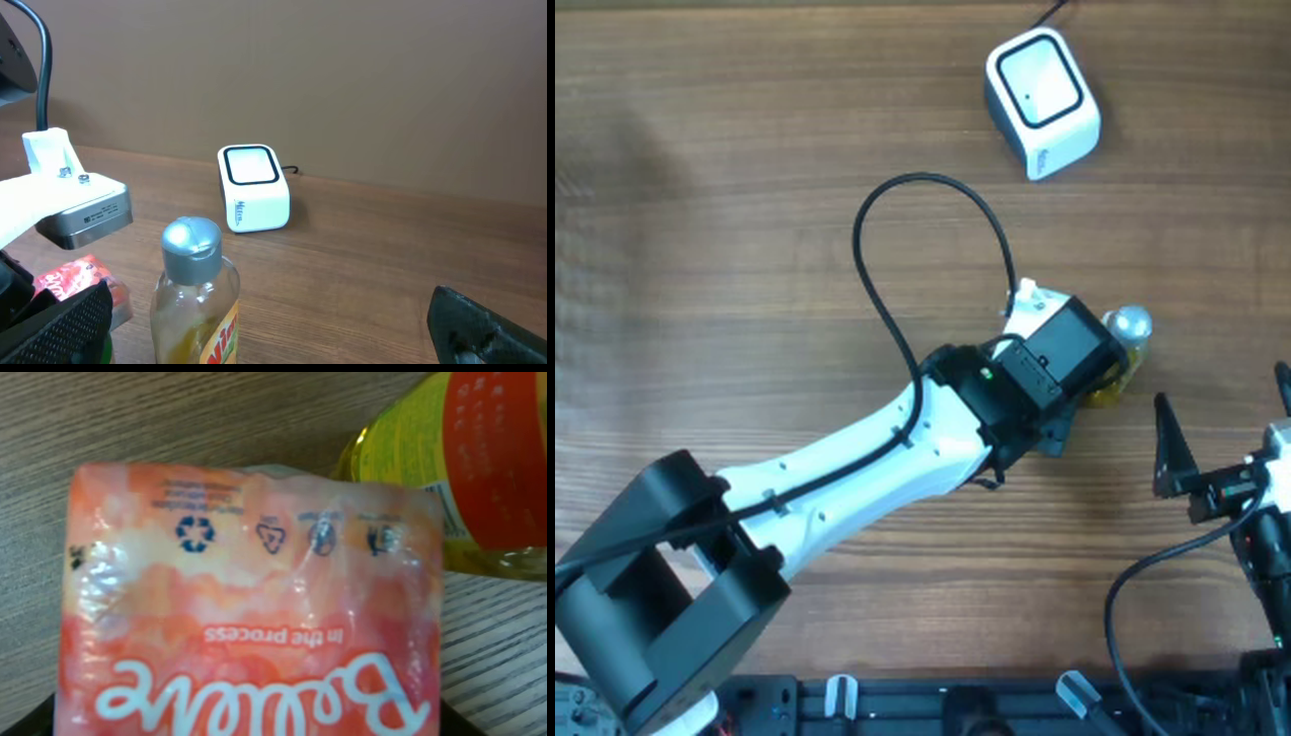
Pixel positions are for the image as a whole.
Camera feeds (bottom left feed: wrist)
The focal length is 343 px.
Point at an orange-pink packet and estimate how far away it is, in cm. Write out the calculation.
Pixel: (243, 610)
Edge pixels: (64, 598), (440, 610)
Apparent span = √((440 − 64)² + (610 − 598)²) = 376 px
Physical span ≈ 5.4 cm
Depth = focal length × physical span ÷ apparent span = 343 × 5.4 ÷ 376 = 4.9 cm
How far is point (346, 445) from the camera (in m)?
0.16
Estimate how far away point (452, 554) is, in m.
0.09
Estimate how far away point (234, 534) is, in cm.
4.7
